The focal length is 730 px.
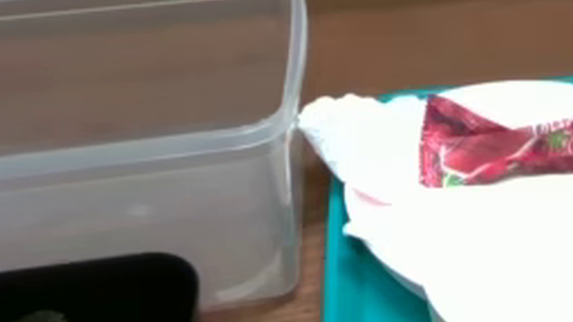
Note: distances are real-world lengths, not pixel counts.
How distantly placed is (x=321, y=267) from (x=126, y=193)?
0.344ft

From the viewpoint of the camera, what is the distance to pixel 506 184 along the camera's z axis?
0.348 meters

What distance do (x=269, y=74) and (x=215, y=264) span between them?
0.536ft

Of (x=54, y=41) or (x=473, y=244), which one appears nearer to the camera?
(x=473, y=244)

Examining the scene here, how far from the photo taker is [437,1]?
1.984ft

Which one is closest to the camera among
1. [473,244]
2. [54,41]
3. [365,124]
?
[473,244]

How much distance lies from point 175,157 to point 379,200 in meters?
0.113

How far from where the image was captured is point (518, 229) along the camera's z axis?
0.774ft

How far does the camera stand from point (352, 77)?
0.513 metres

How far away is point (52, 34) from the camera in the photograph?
1.492 feet

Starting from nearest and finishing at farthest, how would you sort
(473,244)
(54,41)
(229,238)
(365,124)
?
(473,244) → (229,238) → (365,124) → (54,41)

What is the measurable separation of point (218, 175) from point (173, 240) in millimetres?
40

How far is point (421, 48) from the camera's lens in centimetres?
53.6

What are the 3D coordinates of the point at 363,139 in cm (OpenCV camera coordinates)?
(4.1, -1.1, 38.1)

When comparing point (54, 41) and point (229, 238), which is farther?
point (54, 41)

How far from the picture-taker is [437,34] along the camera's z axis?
0.551 metres

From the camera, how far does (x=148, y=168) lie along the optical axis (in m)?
0.294

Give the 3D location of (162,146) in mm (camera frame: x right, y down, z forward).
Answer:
(-46, -6, 293)

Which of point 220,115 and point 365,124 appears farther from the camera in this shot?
point 220,115

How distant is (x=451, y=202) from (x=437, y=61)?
0.183 m

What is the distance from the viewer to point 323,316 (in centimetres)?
30.9

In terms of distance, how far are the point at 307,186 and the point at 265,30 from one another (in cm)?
10.2

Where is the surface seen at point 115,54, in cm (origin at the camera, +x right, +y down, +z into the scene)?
(-10.0, -6.5, 46.0)
